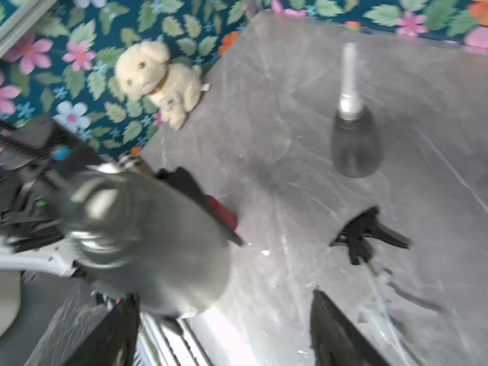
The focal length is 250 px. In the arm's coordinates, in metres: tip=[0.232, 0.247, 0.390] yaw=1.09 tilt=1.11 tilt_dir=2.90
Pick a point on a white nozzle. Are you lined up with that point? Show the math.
White nozzle: at (351, 102)
Spot straight below the gripper: (328, 335)
Gap right in the picture ≈ 0.101 m
Gap up in the picture ≈ 0.240 m
Picture right, in the arm's axes = (cos(yaw), sin(yaw)) = (cos(1.09), sin(1.09)) = (0.462, 0.887)
Picture up, in the arm's axes = (-sin(yaw), cos(yaw)) = (-0.887, 0.462)
Move = gap right × picture right + gap up × picture up = 0.101 × (0.462, 0.887) + 0.240 × (-0.887, 0.462) = (-0.166, 0.200) m
New position = tip + move = (0.232, 0.247) + (-0.166, 0.200) = (0.066, 0.447) m
Length of the move = √((-0.166)² + 0.200²) = 0.260 m
Lined up (within 0.02 m)? 0.260 ≥ 0.02, so no
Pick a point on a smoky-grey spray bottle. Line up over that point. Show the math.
Smoky-grey spray bottle: at (356, 147)
Spot straight below the gripper: (328, 335)
Gap right in the picture ≈ 0.102 m
Gap up in the picture ≈ 0.229 m
Picture right, in the arm's axes = (cos(yaw), sin(yaw)) = (cos(1.09), sin(1.09)) = (0.462, 0.887)
Picture up, in the arm's axes = (-sin(yaw), cos(yaw)) = (-0.887, 0.462)
Move = gap right × picture right + gap up × picture up = 0.102 × (0.462, 0.887) + 0.229 × (-0.887, 0.462) = (-0.156, 0.196) m
New position = tip + move = (0.232, 0.247) + (-0.156, 0.196) = (0.076, 0.443) m
Length of the move = √((-0.156)² + 0.196²) = 0.251 m
Lined up before the move (within 0.02 m)? 0.251 ≥ 0.02, so no
